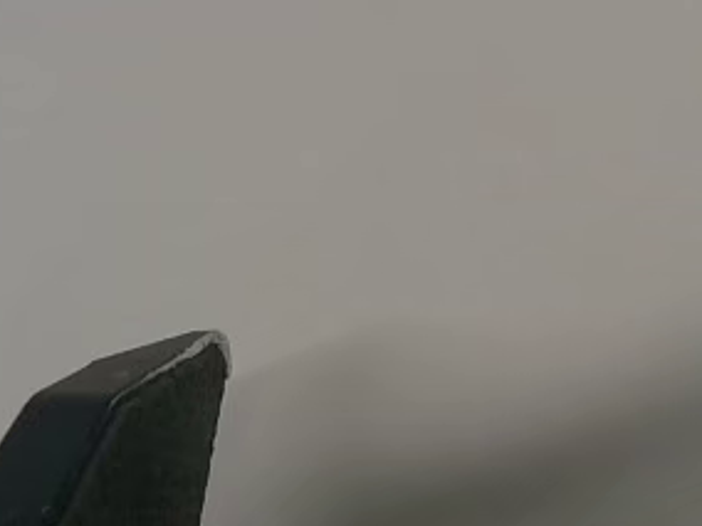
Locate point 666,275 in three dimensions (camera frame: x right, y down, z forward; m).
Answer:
(0.037, 0.001, 0.112)

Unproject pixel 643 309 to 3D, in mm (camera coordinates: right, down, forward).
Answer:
(34, 5, 111)

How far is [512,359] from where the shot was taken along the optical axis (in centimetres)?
11.3

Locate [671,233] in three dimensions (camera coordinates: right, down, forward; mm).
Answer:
(38, -4, 114)

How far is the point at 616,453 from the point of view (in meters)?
0.104

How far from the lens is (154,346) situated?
96 mm

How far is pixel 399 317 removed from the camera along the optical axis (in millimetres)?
120

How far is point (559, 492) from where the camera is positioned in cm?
10.5

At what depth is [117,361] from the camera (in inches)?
3.55

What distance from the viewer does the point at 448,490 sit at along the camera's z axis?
10.8cm

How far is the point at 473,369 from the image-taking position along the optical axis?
0.114 meters

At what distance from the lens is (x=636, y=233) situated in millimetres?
115
